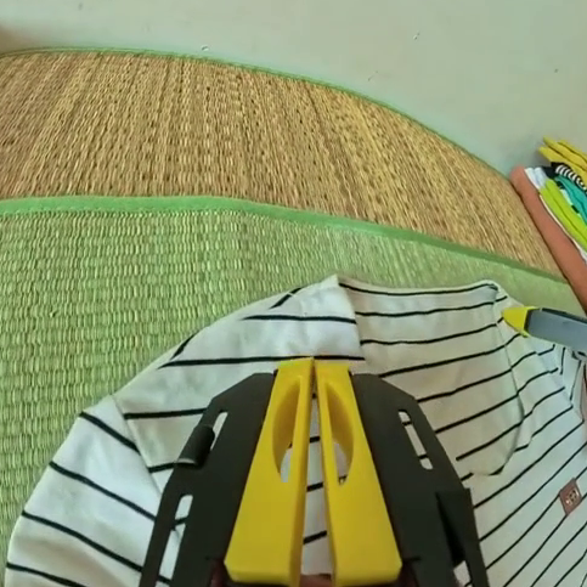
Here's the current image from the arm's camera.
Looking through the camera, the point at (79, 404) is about 5.2 inches away.
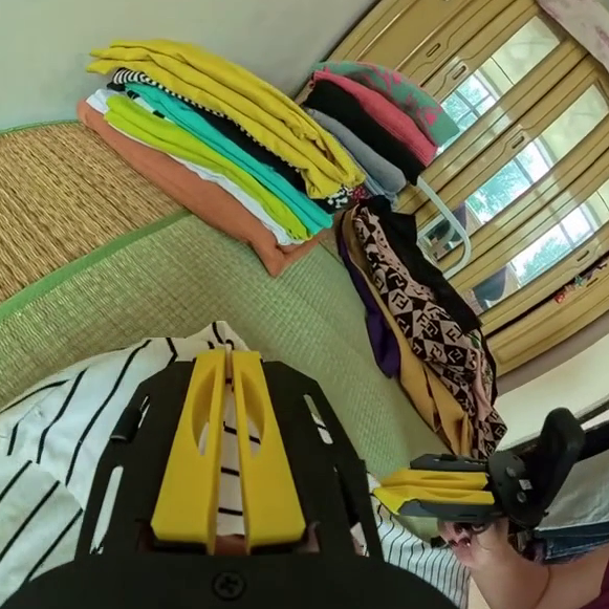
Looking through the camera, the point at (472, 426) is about 19.8 inches away.
